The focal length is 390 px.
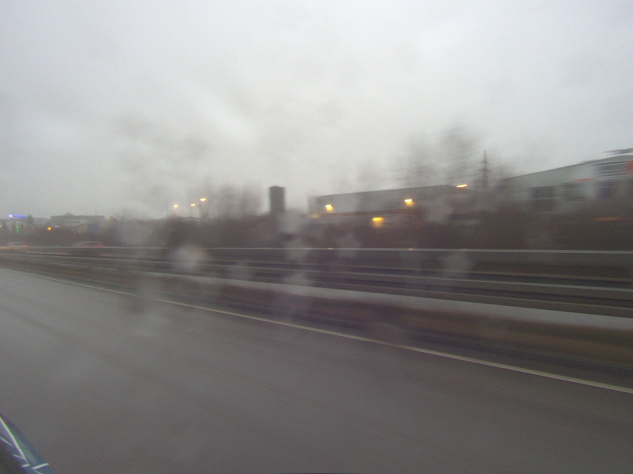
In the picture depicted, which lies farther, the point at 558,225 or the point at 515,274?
the point at 558,225

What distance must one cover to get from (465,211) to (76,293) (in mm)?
17543

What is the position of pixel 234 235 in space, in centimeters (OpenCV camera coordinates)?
(-677, -10, 3250)

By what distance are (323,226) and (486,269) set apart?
2750 cm

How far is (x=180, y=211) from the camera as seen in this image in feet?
132

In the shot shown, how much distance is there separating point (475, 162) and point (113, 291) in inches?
898

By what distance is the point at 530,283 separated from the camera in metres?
5.12

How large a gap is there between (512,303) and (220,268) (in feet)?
22.0

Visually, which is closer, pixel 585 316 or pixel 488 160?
pixel 585 316

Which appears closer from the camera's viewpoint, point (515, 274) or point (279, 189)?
point (515, 274)

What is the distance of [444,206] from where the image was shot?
2171 cm

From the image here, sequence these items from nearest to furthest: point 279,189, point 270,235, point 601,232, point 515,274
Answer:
point 515,274, point 601,232, point 270,235, point 279,189

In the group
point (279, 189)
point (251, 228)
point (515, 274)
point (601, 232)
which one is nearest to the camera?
point (515, 274)

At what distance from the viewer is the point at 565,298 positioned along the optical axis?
4.90 m

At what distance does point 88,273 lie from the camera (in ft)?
55.0

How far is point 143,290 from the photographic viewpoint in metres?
11.7

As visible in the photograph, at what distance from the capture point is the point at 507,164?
24.1m

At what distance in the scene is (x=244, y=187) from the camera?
3407 cm

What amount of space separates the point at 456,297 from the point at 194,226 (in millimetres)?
35548

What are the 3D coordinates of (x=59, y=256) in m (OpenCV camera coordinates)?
(-12.61, 0.91, 19.56)

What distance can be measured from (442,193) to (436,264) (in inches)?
773

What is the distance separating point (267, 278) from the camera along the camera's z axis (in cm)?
851

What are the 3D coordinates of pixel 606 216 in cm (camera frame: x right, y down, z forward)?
(1305, -90, 1762)
